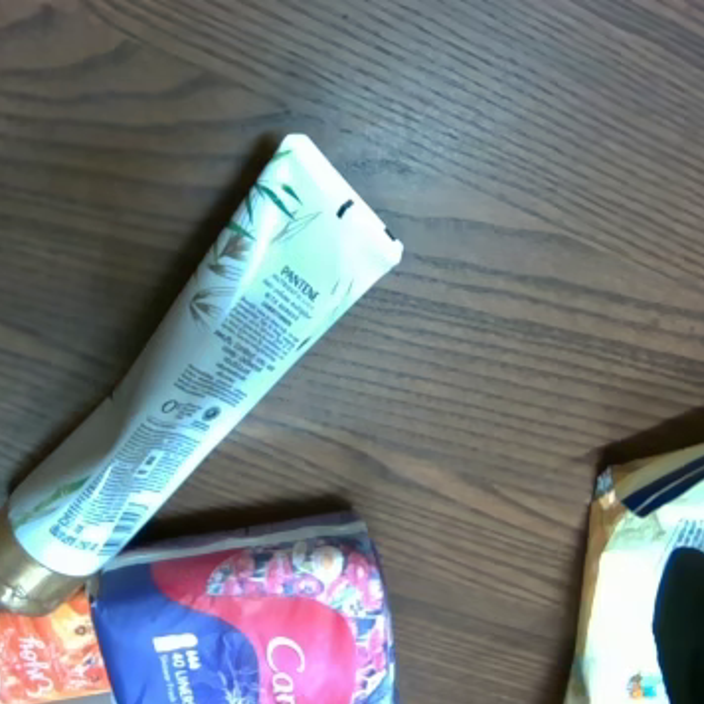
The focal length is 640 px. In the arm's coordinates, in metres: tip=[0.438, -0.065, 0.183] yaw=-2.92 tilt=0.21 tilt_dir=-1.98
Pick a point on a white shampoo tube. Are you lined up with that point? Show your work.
White shampoo tube: at (301, 254)
Spot straight below the gripper: (254, 334)
Offset right in the picture ≈ 0.019 m
Offset up in the picture ≈ 0.029 m
Picture right, in the arm's axes = (cos(yaw), sin(yaw)) = (cos(-2.92), sin(-2.92)) = (-0.976, -0.220)
Picture up, in the arm's axes = (-sin(yaw), cos(yaw)) = (0.220, -0.976)
Move = offset right × picture right + offset up × picture up = 0.019 × (-0.976, -0.220) + 0.029 × (0.220, -0.976) = (-0.012, -0.032) m
Goal = tip + move = (0.438, -0.065) + (-0.012, -0.032) = (0.426, -0.097) m
Distance to move = √((-0.012)² + (-0.032)²) = 0.034 m
Lined up (within 0.02 m)? 0.034 ≥ 0.02, so no
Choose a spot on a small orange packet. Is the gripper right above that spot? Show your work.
Small orange packet: at (38, 661)
Spot straight below the gripper: (254, 334)
Offset right in the picture ≈ -0.096 m
Offset up in the picture ≈ -0.150 m
Picture right, in the arm's axes = (cos(yaw), sin(yaw)) = (cos(-2.92), sin(-2.92)) = (-0.976, -0.220)
Picture up, in the arm's axes = (-sin(yaw), cos(yaw)) = (0.220, -0.976)
Move = offset right × picture right + offset up × picture up = -0.096 × (-0.976, -0.220) + (-0.150) × (0.220, -0.976) = (0.061, 0.168) m
Goal = tip + move = (0.438, -0.065) + (0.061, 0.168) = (0.499, 0.103) m
Distance to move = √(0.061² + 0.168²) = 0.179 m
Lined up (within 0.02 m)? 0.179 ≥ 0.02, so no
